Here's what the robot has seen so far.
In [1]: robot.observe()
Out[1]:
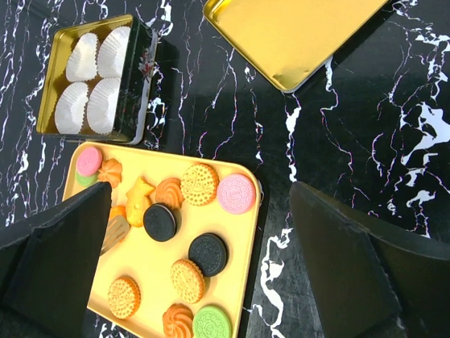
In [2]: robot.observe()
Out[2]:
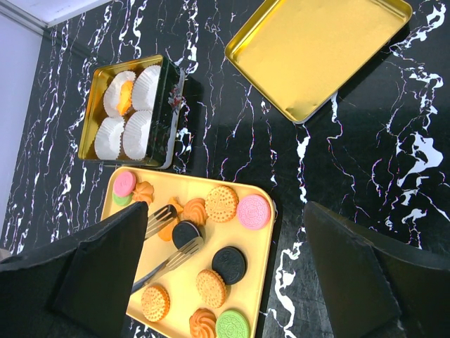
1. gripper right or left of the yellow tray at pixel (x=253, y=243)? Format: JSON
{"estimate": "left"}
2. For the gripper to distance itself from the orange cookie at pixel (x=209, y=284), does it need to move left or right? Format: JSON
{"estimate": "right"}
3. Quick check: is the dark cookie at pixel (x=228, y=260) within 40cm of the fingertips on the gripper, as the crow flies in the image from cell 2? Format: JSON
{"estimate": true}
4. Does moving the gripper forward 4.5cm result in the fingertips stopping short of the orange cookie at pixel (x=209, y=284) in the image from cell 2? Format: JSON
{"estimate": false}
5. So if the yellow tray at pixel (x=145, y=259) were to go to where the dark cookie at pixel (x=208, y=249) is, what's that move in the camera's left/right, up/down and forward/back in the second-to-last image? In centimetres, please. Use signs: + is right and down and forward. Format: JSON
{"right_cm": 7.9, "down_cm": -3.0, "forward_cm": -5.3}
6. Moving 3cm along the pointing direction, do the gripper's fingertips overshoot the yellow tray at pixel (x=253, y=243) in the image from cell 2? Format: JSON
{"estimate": false}
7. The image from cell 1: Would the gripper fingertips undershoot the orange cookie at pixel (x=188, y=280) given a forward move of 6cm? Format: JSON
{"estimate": false}
